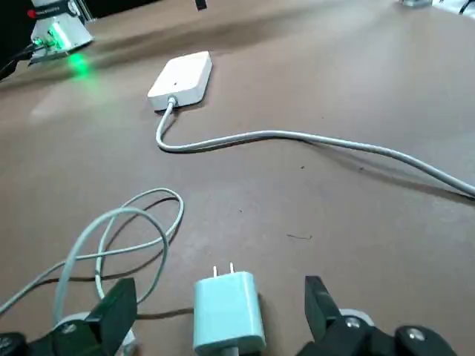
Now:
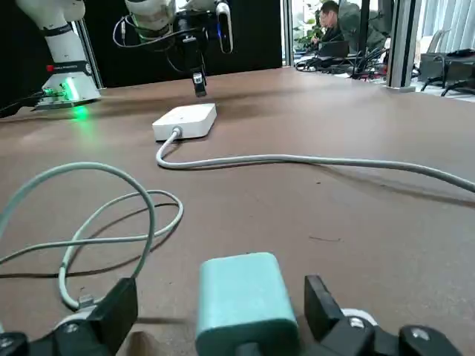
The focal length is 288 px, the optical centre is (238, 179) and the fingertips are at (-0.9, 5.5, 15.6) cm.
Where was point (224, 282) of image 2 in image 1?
[211, 302]
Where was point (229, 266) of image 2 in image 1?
[215, 287]
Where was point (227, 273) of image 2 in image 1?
[213, 293]
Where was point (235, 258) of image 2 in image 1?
[220, 278]
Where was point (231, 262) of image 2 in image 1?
[217, 283]
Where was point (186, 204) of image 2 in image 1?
[186, 199]
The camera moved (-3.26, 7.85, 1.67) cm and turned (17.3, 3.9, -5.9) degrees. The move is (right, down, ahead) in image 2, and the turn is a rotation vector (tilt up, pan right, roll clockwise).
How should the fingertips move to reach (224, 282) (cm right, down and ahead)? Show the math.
Same point in image 1: (211, 302)
Lens distortion: small
Corrected for the turn = (211, 302) rotated by (-17.3, -3.9, 5.9) degrees = (163, 421)
Disparity in y = 421 - 282 = 139 px
Pixels from centre = 421 - 179 = 242 px
Depth = (focal length * move down - pixels from centre * move ahead) / disparity = (288 * 7.85 - 242 * 1.67) / 139 = (2260.8 - 404.14) / 139 = 1856.66 / 139 = 13.4 cm
Right of the camera = (x - centre x) * depth / focal length = (224 - 238) * 13.4 / 288 = -0.7 cm
Down from the camera = (y - centre y) * depth / focal length = (282 - 179) * 13.4 / 288 = 4.8 cm
From the fingertips = (right, down, depth) - fingertips = (-0.7, 4.8, 13.4) - (-0.9, 5.5, 15.6) = (0.2, -0.7, -2.2) cm
Between the fingers? yes
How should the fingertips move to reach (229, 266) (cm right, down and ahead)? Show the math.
Same point in image 1: (215, 287)
Lens distortion: small
Corrected for the turn = (215, 287) rotated by (-17.3, -3.9, 5.9) degrees = (171, 400)
Disparity in y = 400 - 266 = 134 px
Pixels from centre = 400 - 179 = 221 px
Depth = (focal length * move down - pixels from centre * move ahead) / disparity = (288 * 7.85 - 221 * 1.67) / 134 = (2260.8 - 369.07) / 134 = 1891.73 / 134 = 14.1 cm
Right of the camera = (x - centre x) * depth / focal length = (229 - 238) * 14.1 / 288 = -0.4 cm
Down from the camera = (y - centre y) * depth / focal length = (266 - 179) * 14.1 / 288 = 4.3 cm
From the fingertips = (right, down, depth) - fingertips = (-0.4, 4.3, 14.1) - (-0.9, 5.5, 15.6) = (0.5, -1.2, -1.5) cm
Between the fingers? maybe
